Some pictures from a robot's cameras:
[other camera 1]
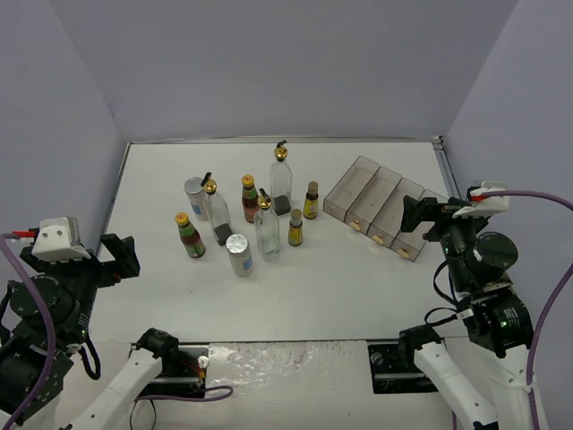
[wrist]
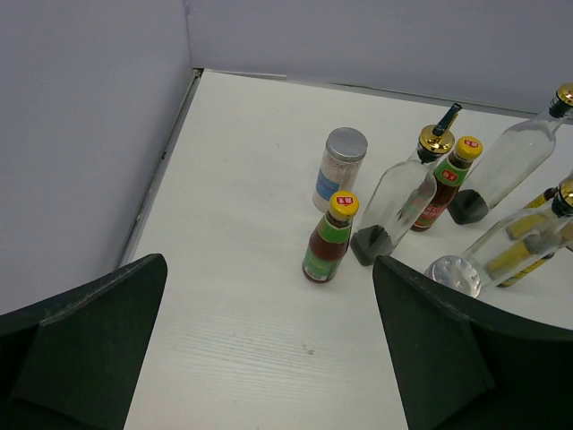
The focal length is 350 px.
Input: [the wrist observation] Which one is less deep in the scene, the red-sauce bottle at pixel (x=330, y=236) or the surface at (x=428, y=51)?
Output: the red-sauce bottle at pixel (x=330, y=236)
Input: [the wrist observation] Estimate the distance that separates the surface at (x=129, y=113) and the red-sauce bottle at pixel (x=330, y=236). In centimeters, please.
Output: 37.8 centimeters
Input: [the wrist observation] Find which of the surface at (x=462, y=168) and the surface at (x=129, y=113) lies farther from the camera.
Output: the surface at (x=129, y=113)
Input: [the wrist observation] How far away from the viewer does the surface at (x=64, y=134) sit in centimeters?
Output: 40.3 centimeters
